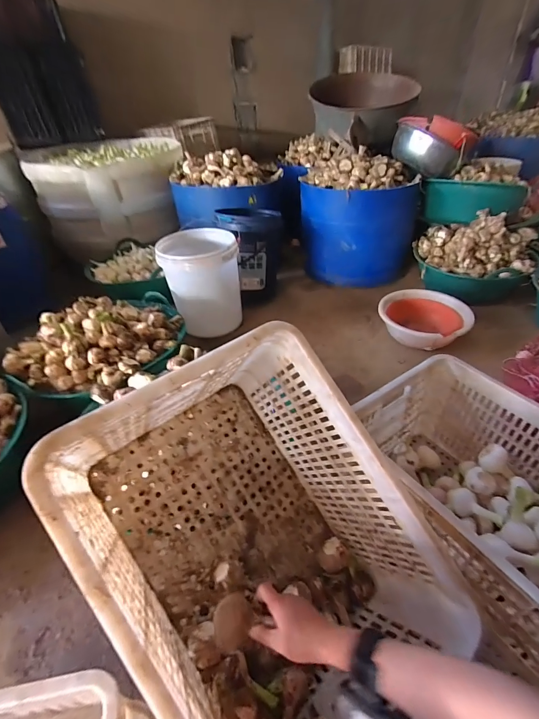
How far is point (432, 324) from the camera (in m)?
1.25
